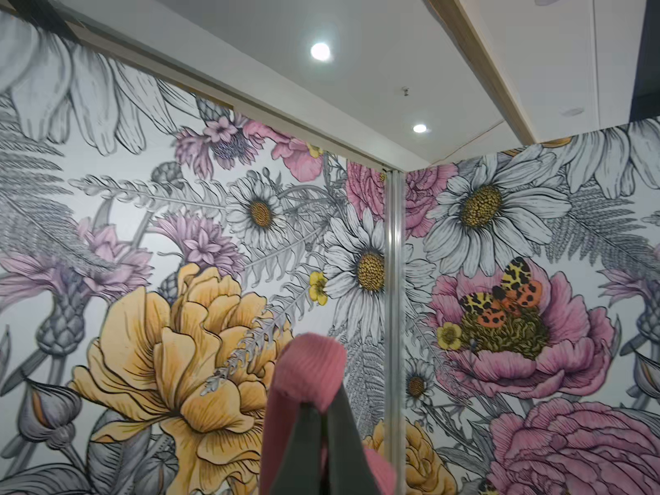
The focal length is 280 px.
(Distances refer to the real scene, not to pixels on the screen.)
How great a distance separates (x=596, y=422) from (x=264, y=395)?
0.56 meters

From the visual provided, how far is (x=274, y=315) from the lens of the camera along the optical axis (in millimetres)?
501

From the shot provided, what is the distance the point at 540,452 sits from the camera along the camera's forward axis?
0.53m

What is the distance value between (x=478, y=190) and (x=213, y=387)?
632 millimetres

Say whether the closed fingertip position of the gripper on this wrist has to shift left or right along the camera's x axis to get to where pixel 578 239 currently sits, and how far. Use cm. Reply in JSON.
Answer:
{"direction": "right", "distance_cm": 44.8}

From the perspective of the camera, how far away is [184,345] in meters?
0.39

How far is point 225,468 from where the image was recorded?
0.43 m

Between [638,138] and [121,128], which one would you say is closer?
[121,128]

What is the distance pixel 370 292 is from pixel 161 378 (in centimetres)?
46.5

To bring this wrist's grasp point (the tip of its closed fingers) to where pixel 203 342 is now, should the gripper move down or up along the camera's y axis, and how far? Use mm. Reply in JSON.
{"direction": "down", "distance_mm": 82}

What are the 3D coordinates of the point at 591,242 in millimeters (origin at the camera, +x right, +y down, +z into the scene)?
(458, -8, 496)

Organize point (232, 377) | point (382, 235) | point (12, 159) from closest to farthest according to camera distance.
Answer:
point (12, 159) → point (232, 377) → point (382, 235)

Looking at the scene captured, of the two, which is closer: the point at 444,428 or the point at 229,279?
the point at 229,279

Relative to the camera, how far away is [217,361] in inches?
16.67

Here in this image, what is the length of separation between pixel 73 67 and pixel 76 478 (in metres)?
0.43

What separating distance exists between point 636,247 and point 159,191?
0.74 metres

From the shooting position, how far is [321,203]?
0.59 metres

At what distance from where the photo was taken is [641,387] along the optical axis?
1.481ft

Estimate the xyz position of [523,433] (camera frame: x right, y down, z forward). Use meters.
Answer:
(0.372, 0.334, 0.553)

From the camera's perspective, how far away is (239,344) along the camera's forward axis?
0.45 meters

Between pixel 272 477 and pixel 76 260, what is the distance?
0.35 m

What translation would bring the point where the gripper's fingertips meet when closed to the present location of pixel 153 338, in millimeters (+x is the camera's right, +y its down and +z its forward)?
(-230, 64, 269)

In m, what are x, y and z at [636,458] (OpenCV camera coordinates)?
(0.477, 0.306, 0.453)

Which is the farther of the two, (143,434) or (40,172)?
(143,434)

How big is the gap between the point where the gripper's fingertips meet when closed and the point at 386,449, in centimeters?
77.2

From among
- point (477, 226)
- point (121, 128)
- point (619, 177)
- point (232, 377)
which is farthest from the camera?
point (477, 226)

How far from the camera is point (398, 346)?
73.2 cm
